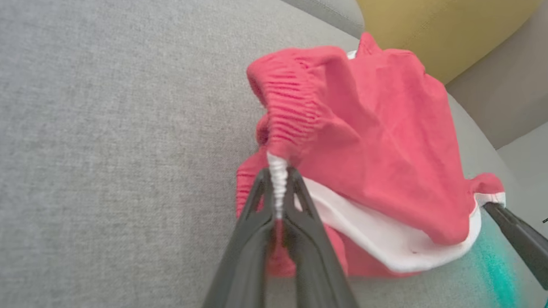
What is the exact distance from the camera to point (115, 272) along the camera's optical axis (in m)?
0.102

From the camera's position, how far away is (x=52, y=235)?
97 mm

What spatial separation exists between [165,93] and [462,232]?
222mm

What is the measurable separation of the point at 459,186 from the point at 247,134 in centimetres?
16.9

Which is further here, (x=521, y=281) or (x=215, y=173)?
(x=521, y=281)

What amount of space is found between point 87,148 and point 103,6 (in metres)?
0.102

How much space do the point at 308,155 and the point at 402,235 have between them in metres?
0.093

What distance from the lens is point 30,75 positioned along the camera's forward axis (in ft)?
0.394

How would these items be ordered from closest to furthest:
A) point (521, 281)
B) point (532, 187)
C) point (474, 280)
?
point (474, 280) < point (521, 281) < point (532, 187)

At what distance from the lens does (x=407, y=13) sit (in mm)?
655

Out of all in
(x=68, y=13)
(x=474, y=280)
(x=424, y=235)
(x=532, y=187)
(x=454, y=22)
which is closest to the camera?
(x=68, y=13)

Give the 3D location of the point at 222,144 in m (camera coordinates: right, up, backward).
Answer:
(-0.029, 0.006, -0.156)

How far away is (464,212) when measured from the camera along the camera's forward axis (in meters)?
0.211

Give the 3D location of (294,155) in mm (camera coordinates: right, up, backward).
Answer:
(7, 0, -99)

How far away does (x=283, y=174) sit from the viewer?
93 mm

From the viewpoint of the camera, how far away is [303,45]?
0.278m

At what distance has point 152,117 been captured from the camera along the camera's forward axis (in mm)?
141

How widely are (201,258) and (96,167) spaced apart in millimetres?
59

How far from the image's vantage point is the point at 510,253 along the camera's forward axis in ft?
0.978

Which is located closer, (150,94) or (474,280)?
(150,94)

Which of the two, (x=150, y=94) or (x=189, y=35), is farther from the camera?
(x=189, y=35)

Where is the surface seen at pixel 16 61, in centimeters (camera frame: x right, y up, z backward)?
(-11.5, 4.1, -12.0)

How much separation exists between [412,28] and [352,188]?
69.1 centimetres
